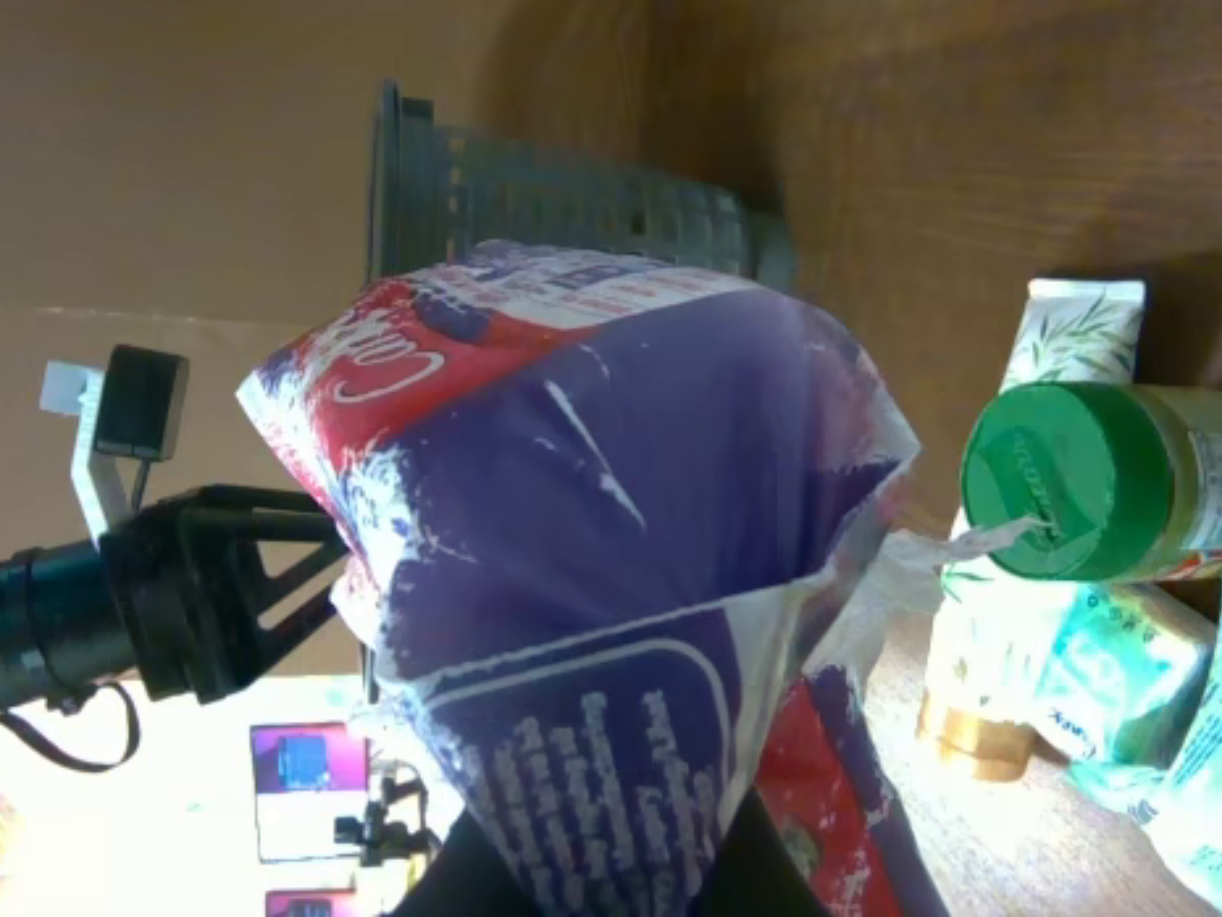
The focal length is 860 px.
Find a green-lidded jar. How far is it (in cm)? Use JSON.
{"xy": [1136, 466], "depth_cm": 24.9}
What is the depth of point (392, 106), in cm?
49.0
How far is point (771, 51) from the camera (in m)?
0.64
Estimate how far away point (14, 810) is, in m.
2.51
